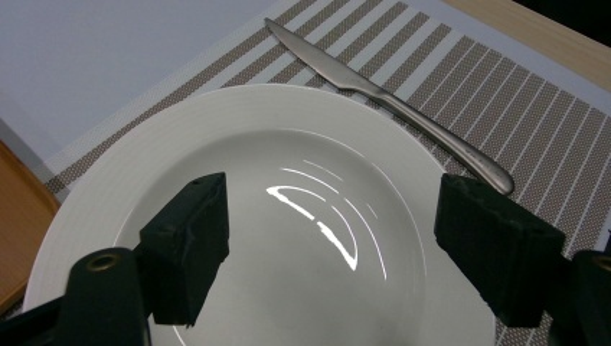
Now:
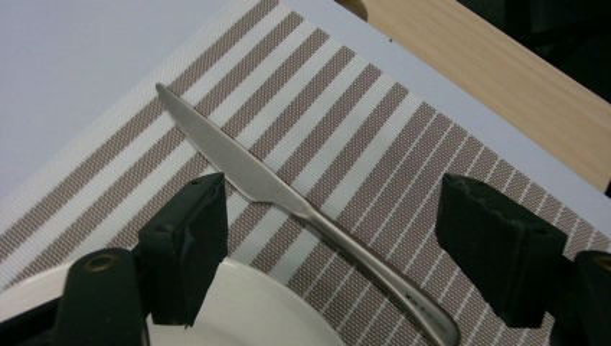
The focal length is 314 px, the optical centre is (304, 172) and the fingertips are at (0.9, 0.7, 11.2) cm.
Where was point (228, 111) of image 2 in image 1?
[318, 35]
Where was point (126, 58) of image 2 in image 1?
[243, 4]
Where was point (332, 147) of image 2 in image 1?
[399, 57]
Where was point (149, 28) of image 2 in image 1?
out of view
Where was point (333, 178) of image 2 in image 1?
[402, 76]
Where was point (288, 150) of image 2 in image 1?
[367, 57]
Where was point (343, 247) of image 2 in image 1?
[413, 120]
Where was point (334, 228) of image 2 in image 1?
[405, 107]
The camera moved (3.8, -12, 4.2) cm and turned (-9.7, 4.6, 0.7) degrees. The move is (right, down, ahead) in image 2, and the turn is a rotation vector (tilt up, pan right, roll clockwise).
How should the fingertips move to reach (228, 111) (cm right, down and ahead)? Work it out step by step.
Same point in image 1: (318, 35)
Lens distortion: small
With the camera's turn undone = (318, 35) rotated by (9.7, -4.6, -0.7) degrees = (291, -34)
Parallax in y = -34 - 111 = -145 px
Pixels from centre = -34 - 172 = -206 px
Depth = (focal length * move down - pixels from centre * move ahead) / parallax = (314 * (-12) - (-206) * 4.2) / (-145) = (-3768 - (-865.2)) / (-145) = -2902.8 / (-145) = 20.0 cm
Right of the camera = (x - centre x) * depth / focal length = (228 - 304) * 20.0 / 314 = -4.8 cm
Down from the camera = (y - centre y) * depth / focal length = (111 - 172) * 20.0 / 314 = -3.9 cm
From the fingertips = (right, down, depth) - fingertips = (-4.8, -3.9, 20.0) - (0.9, 0.7, 11.2) = (-5.7, -4.6, 8.8) cm
Between the fingers? no
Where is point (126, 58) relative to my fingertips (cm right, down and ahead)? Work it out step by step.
Same point in image 1: (243, 4)
Lens distortion: small
With the camera's turn undone = (243, 4) rotated by (9.7, -4.6, -0.7) degrees = (205, -76)
Parallax in y = -76 - 58 = -134 px
Pixels from centre = -76 - 172 = -248 px
Depth = (focal length * move down - pixels from centre * move ahead) / parallax = (314 * (-12) - (-248) * 4.2) / (-134) = (-3768 - (-1041.6)) / (-134) = -2726.4 / (-134) = 20.3 cm
Right of the camera ≈ -11.6 cm
Down from the camera ≈ -7.5 cm
From the fingertips = (right, down, depth) - fingertips = (-11.6, -7.5, 20.3) - (0.9, 0.7, 11.2) = (-12.5, -8.2, 9.1) cm
Between the fingers? no
